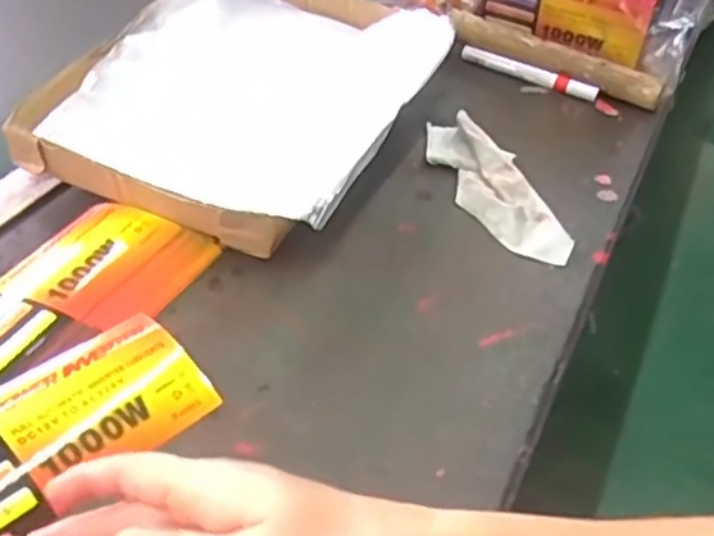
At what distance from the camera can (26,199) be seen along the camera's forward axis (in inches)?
23.00

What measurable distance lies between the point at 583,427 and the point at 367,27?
0.850 metres

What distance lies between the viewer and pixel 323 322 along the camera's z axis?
0.529m

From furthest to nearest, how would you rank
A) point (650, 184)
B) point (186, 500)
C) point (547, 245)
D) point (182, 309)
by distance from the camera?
point (650, 184) > point (547, 245) > point (182, 309) > point (186, 500)

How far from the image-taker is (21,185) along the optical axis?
0.593m

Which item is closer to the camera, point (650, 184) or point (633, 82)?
point (633, 82)

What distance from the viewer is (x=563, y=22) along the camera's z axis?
30.09 inches

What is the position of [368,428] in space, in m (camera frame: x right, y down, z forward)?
(0.007, 0.095, 0.471)

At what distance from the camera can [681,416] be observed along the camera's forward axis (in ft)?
4.514

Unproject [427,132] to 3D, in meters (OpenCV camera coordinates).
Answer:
(0.061, -0.118, 0.692)

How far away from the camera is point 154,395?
1.521 ft

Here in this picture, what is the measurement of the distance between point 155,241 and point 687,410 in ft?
3.703

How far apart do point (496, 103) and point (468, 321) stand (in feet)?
0.919

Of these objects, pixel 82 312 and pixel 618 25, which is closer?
pixel 82 312

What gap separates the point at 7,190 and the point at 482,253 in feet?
1.154

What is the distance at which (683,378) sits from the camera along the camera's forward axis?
142.3 centimetres

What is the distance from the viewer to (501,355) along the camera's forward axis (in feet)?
1.678

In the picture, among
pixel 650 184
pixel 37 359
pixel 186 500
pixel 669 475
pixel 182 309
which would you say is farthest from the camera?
pixel 650 184

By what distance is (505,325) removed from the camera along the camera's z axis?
52.4cm

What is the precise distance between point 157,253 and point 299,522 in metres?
0.297

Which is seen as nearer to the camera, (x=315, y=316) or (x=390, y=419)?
(x=390, y=419)

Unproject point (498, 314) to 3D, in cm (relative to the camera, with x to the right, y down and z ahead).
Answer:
(9.4, 3.1, 53.1)

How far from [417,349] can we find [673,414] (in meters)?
1.019
